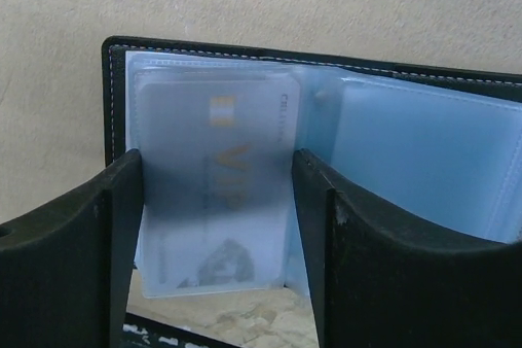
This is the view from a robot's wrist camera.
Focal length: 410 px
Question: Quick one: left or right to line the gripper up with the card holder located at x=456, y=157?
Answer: right

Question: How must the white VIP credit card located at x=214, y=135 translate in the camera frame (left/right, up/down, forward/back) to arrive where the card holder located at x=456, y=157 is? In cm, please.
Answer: right 8.3cm / down 0.7cm / back 0.0cm

